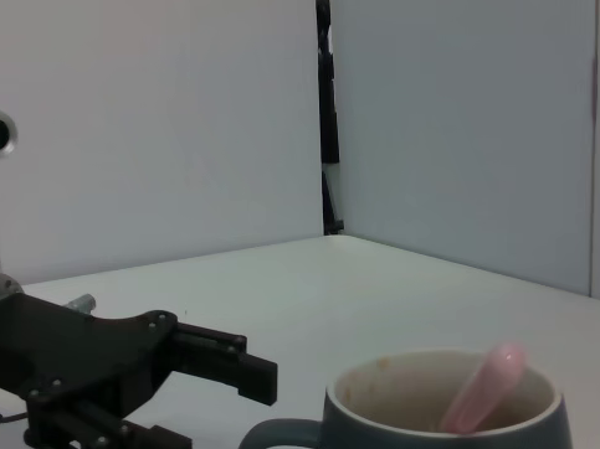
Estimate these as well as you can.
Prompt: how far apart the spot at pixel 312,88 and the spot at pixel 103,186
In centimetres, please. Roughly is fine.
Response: 29

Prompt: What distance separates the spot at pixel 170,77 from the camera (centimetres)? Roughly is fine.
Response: 85

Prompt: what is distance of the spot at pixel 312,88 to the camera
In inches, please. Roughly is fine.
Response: 37

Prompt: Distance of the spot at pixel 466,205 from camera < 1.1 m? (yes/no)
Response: yes

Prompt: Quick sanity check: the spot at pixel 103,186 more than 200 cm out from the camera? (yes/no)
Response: no

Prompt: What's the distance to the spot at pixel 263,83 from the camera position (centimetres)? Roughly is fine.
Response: 91

